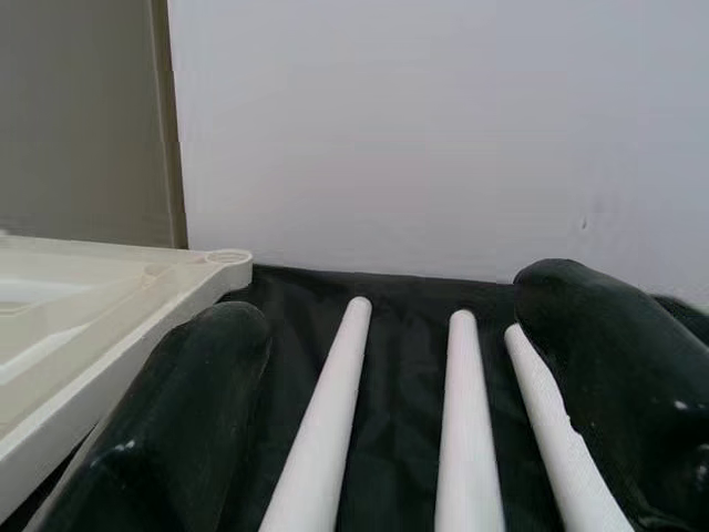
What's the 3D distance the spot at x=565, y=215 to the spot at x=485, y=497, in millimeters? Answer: around 391 mm
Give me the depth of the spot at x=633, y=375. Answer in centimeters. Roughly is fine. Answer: around 6 cm
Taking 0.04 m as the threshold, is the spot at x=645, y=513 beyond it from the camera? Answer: yes
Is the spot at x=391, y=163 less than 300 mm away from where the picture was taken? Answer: no
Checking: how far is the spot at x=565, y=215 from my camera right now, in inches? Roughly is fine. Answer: around 21 in
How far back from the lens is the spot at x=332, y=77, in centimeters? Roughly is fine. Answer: around 52 cm
